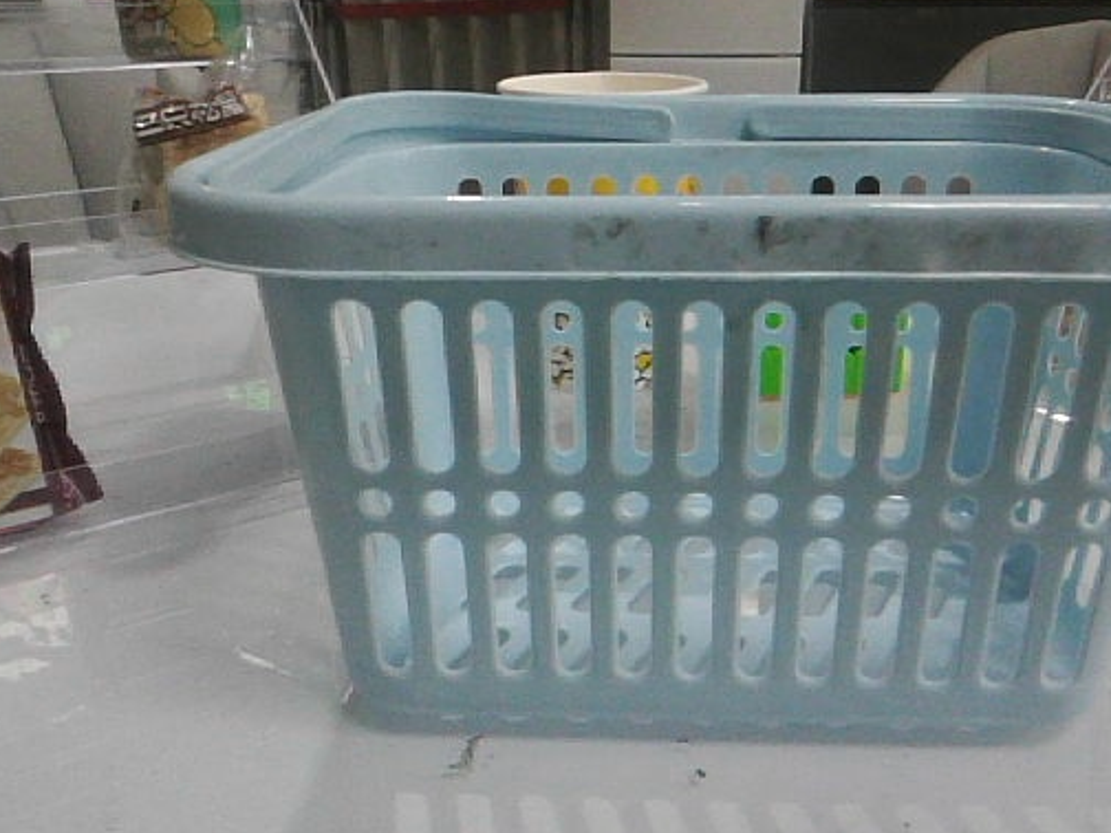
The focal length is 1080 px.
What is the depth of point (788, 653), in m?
0.339
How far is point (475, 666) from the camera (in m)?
0.348
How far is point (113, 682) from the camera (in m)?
0.392
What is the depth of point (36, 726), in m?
0.369
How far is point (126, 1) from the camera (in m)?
0.593
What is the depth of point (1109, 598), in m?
0.333
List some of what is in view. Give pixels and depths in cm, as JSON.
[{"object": "bagged bread in clear wrapper", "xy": [173, 126], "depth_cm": 54.4}, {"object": "brown cracker snack bag", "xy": [3, 446], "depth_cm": 47.1}, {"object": "white paper cup", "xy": [616, 82], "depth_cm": 67.8}, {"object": "beige armchair background", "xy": [1079, 60], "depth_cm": 163.0}]
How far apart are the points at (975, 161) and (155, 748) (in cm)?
38.9
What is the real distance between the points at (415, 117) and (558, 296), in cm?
21.3
